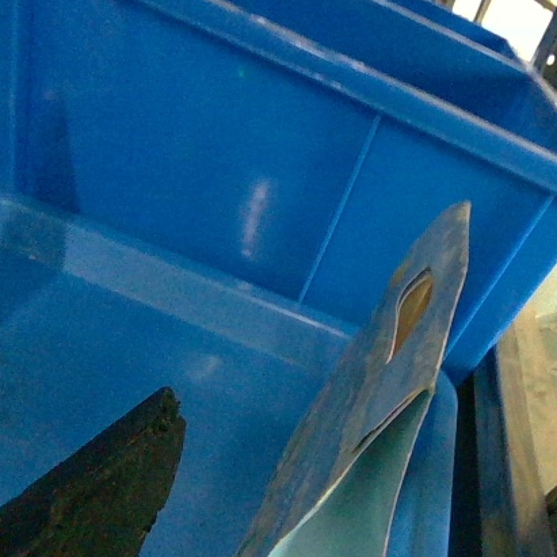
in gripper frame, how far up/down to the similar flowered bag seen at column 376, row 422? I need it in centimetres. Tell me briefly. Move the gripper 2 centimetres down.
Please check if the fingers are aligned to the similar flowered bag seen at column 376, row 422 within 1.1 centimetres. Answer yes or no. No
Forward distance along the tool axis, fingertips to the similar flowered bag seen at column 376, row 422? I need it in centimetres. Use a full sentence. The fingertips would draw level with the similar flowered bag seen at column 376, row 422 after a forward move of 2 centimetres.
